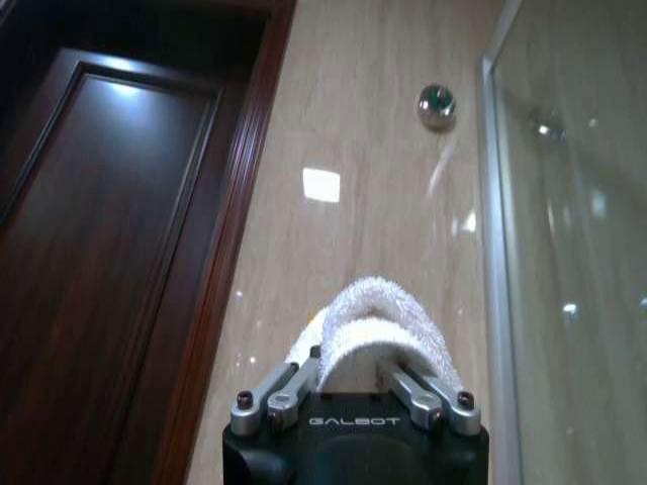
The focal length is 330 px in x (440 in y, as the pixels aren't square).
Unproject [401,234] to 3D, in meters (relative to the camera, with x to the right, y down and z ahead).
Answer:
(0.135, -0.014, 0.599)

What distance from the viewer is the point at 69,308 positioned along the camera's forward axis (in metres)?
0.652

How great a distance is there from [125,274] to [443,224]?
640 millimetres

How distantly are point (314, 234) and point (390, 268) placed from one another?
0.467 ft

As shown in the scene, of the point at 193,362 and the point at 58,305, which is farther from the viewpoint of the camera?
the point at 58,305

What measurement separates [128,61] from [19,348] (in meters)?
0.553

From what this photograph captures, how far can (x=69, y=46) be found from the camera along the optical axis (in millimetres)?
850

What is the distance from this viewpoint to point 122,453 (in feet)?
1.885

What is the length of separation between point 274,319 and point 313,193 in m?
0.194

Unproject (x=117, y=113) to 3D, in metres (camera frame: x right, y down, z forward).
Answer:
(-0.514, -0.241, 0.795)

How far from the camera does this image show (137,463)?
22.44 inches

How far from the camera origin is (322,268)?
57.5cm

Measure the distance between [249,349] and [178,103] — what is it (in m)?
0.533

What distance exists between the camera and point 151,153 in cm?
76.0

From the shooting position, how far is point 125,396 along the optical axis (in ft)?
1.979

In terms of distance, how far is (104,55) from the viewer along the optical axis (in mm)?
843

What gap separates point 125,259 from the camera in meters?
0.683

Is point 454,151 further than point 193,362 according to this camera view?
Yes

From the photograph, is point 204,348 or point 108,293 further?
point 108,293

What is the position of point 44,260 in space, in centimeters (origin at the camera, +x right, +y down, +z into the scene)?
(-59.5, 2.5, 68.1)

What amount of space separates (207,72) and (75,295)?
0.484 m
